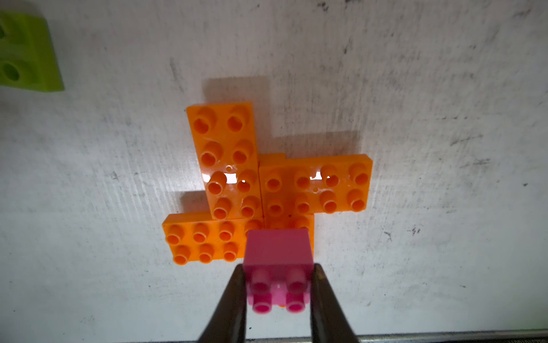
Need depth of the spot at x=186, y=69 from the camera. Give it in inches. 4.1 in.
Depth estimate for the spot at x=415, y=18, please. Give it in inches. Approximately 4.0 in.
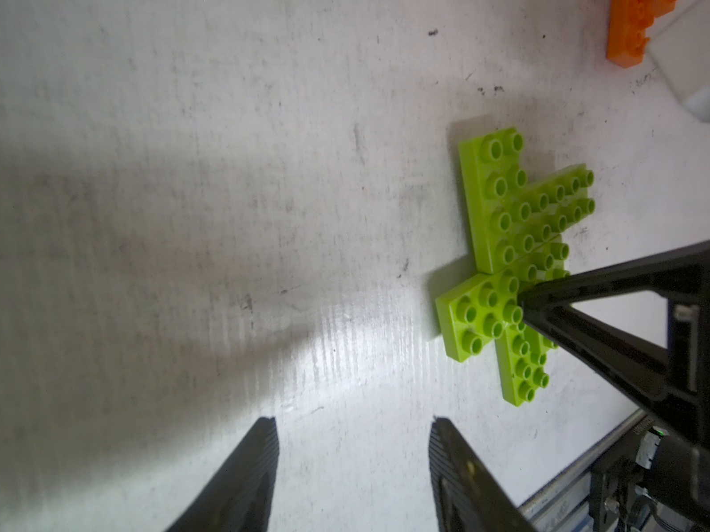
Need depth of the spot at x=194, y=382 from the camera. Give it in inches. 4.2 in.
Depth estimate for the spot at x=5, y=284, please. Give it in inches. Approximately 3.2 in.
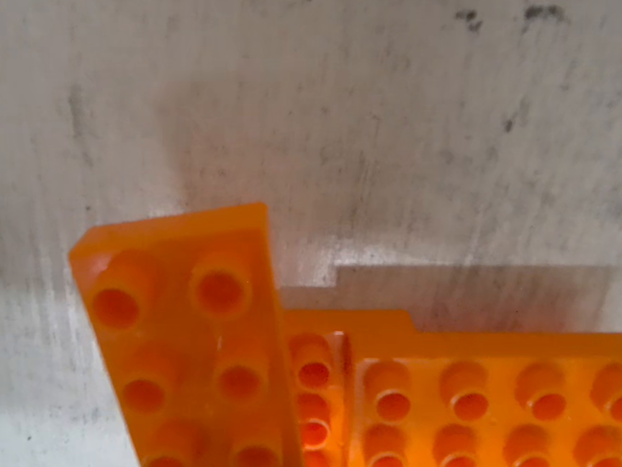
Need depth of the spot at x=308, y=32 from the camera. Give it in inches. 4.0 in.
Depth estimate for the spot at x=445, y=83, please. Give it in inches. Approximately 4.3 in.
